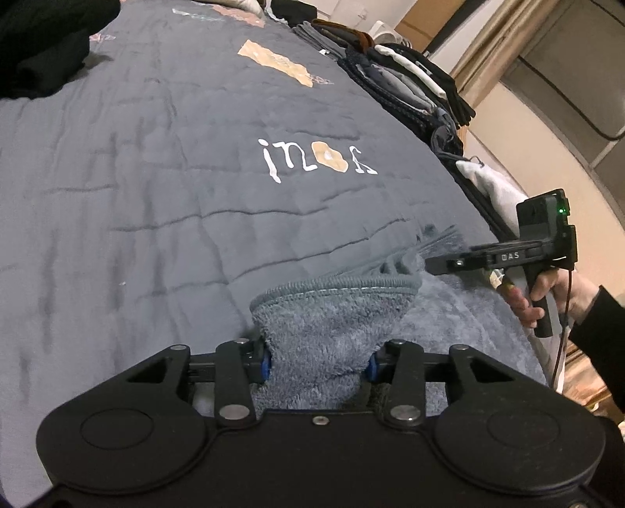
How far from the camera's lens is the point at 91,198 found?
151 mm

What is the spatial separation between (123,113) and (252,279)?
0.217 metres

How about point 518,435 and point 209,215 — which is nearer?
point 518,435

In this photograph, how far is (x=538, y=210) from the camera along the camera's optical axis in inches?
10.85

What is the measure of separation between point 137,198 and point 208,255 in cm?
6.9

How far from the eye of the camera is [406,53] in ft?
2.355

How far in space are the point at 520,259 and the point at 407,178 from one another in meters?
0.274

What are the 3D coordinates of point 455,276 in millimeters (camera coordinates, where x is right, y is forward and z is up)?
(137, 277, -19)

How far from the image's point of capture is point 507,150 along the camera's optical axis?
52.35 inches

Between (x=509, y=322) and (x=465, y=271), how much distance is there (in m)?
0.078

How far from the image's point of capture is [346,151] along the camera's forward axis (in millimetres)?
407

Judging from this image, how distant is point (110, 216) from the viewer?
0.507 ft

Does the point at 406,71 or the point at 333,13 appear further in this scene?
the point at 333,13

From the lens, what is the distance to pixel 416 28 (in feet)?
4.628

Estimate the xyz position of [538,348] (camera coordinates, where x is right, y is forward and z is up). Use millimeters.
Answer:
(375, 383, -157)

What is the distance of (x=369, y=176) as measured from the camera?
39.5cm

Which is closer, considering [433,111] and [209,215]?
[209,215]

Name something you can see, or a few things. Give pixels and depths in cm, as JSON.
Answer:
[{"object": "fluffy grey garment", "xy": [336, 324], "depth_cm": 13.5}, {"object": "grey bedspread", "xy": [156, 176], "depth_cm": 19.6}]
